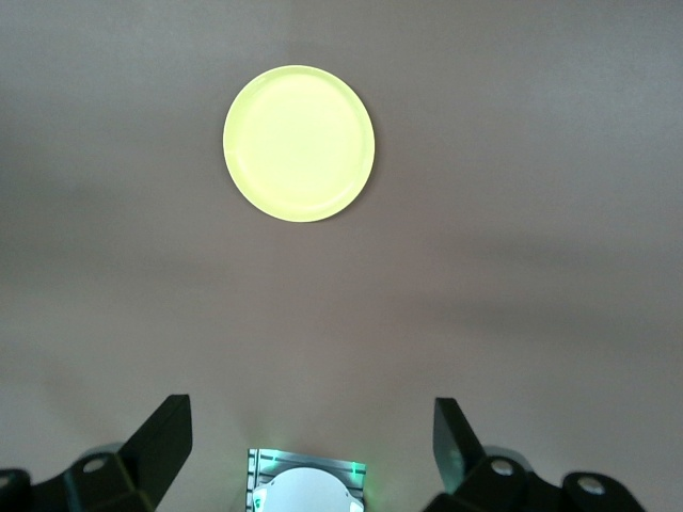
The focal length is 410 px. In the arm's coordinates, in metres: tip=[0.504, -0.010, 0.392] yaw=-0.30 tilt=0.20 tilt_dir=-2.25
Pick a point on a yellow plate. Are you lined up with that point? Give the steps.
Yellow plate: at (297, 133)
Going straight down, the gripper lands at: (354, 214)
Gap right in the image ≈ -0.070 m
Gap up in the image ≈ 0.103 m
Image right, in the arm's axes = (cos(yaw), sin(yaw)) = (cos(-0.30), sin(-0.30)) = (0.955, -0.296)
Image up, in the arm's axes = (-sin(yaw), cos(yaw)) = (0.296, 0.955)
Move = gap right × image right + gap up × image up = -0.070 × (0.955, -0.296) + 0.103 × (0.296, 0.955) = (-0.036, 0.119) m
New position = tip + move = (0.504, -0.010) + (-0.036, 0.119) = (0.468, 0.109) m
Length of the move = √((-0.036)² + 0.119²) = 0.124 m
Lined up (within 0.02 m)? 0.124 ≥ 0.02, so no
